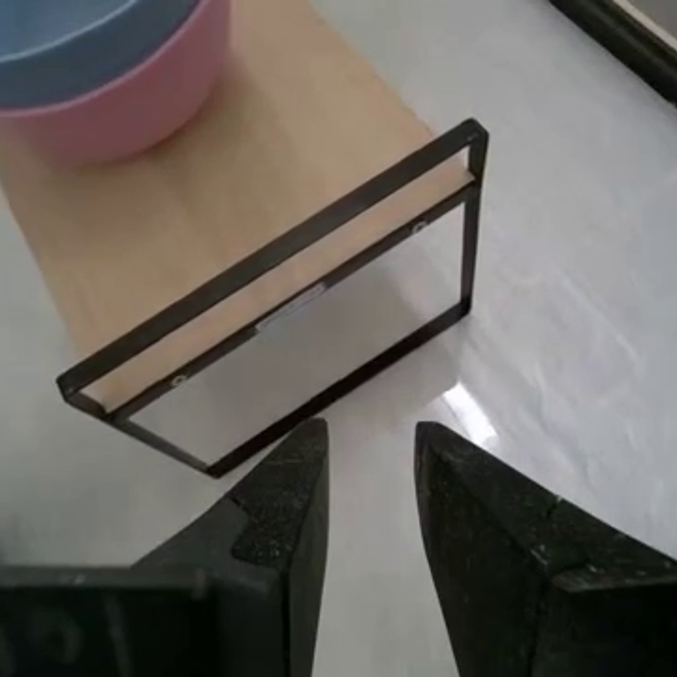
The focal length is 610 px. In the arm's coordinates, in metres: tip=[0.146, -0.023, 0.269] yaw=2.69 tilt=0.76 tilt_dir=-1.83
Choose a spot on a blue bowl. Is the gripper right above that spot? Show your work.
Blue bowl: at (87, 53)
Where the gripper would land: (422, 537)
Offset right in the picture ≈ -0.112 m
Offset up in the picture ≈ 0.165 m
Picture right, in the arm's axes = (cos(yaw), sin(yaw)) = (cos(2.69), sin(2.69)) = (-0.900, 0.436)
Picture up, in the arm's axes = (-sin(yaw), cos(yaw)) = (-0.436, -0.900)
Move = offset right * picture right + offset up * picture up = -0.112 * (-0.900, 0.436) + 0.165 * (-0.436, -0.900) = (0.029, -0.197) m
Target = tip + move = (0.146, -0.023) + (0.029, -0.197) = (0.175, -0.220) m
Distance to move = sqrt(0.029^2 + (-0.197)^2) = 0.199 m
Lined up (within 0.02 m)? 0.199 >= 0.02, so no
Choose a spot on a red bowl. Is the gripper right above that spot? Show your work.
Red bowl: at (98, 128)
Where the gripper would land: (422, 537)
Offset right in the picture ≈ -0.126 m
Offset up in the picture ≈ 0.160 m
Picture right, in the arm's axes = (cos(yaw), sin(yaw)) = (cos(2.69), sin(2.69)) = (-0.900, 0.436)
Picture up, in the arm's axes = (-sin(yaw), cos(yaw)) = (-0.436, -0.900)
Move = offset right * picture right + offset up * picture up = -0.126 * (-0.900, 0.436) + 0.160 * (-0.436, -0.900) = (0.044, -0.199) m
Target = tip + move = (0.146, -0.023) + (0.044, -0.199) = (0.190, -0.222) m
Distance to move = sqrt(0.044^2 + (-0.199)^2) = 0.204 m
Lined up (within 0.02 m)? 0.204 >= 0.02, so no
